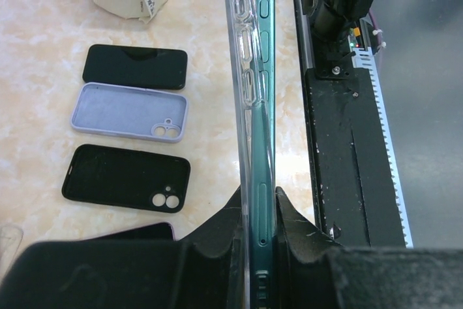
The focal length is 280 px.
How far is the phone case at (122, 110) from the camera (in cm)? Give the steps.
Real size ≈ 15.2 cm
Edges: (76, 105), (185, 119)
Apparent size = √((185 - 76)² + (119 - 105)²) = 110 px
Distance from the camera = focal length × real size / apparent size = 280 × 15.2 / 110 = 38.7 cm
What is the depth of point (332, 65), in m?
0.481
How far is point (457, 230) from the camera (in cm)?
41.8
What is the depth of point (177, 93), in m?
0.430
